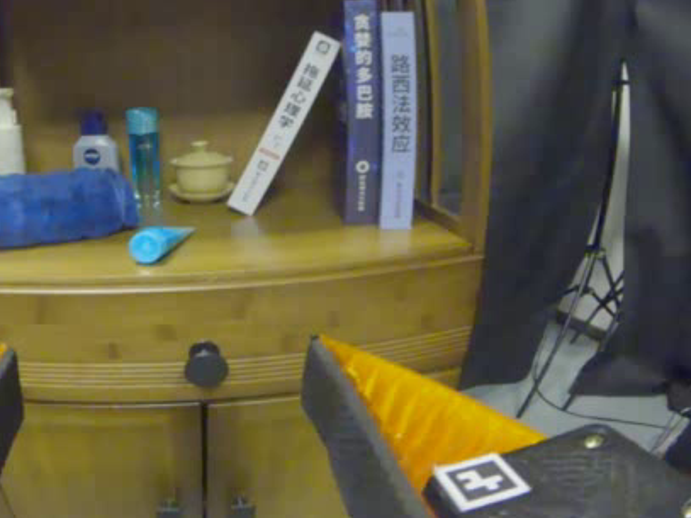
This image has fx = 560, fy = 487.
### Is the spot at (533,80) more in the foreground than the counter at (284,245)? Answer yes or no.
No

### From this vantage point, how far off is the spot at (367,118) in centimetres?
58.0 cm

### Looking at this photo, what's the depth of the spot at (226,221) in centimetres?
63.4 cm

### Depth-wise, which is further back, the brown wooden cabinet at (192,461) or the round dark knob at (204,364)?
The brown wooden cabinet

### Need to know the nearer one: the spot at (75,133) or the spot at (452,381).
The spot at (452,381)

### How far does the camera sit from the spot at (598,199) in centimetres?
123.2 cm

### Is the spot at (303,143) less than 50 cm away from where the picture was taken? Answer yes or no.
No

